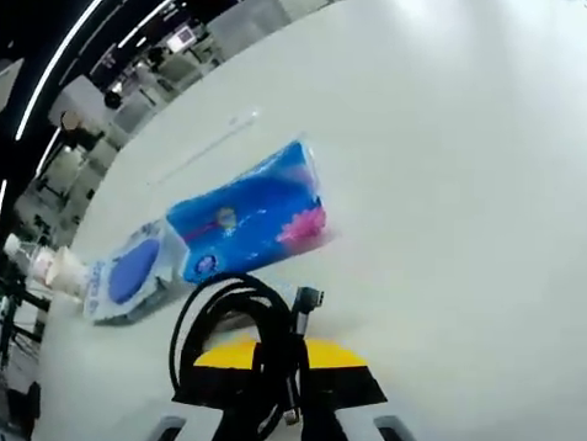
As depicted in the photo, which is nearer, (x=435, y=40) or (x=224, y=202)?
(x=224, y=202)

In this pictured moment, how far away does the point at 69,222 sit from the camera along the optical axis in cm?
334.6

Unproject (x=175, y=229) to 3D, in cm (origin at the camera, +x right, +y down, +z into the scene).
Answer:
(-10.1, 0.8, 20.7)

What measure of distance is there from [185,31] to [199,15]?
2.913 feet

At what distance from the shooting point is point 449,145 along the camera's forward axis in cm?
16.0

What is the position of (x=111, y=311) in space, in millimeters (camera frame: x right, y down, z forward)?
(-219, 111, 244)

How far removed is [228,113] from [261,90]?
69mm

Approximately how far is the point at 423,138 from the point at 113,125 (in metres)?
3.236

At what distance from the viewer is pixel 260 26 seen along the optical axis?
113.2 centimetres

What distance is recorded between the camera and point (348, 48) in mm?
337

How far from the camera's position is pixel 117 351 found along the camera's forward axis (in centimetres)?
21.3

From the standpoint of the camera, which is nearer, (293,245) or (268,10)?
(293,245)

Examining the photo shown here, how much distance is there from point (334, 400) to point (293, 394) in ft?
0.119

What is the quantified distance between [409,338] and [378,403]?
0.060 metres

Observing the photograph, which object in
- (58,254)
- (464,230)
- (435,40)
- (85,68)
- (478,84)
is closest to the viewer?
(464,230)

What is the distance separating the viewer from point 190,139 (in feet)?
1.413

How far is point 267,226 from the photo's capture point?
191 mm

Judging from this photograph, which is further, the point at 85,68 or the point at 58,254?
the point at 85,68

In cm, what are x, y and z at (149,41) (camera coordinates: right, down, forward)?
(-174.6, -226.9, 230.4)

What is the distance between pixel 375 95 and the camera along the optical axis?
0.769 ft

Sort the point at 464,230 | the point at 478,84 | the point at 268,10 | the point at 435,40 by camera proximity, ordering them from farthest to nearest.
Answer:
the point at 268,10, the point at 435,40, the point at 478,84, the point at 464,230

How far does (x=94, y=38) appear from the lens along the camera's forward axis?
9.262 ft

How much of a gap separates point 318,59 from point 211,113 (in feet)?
0.756
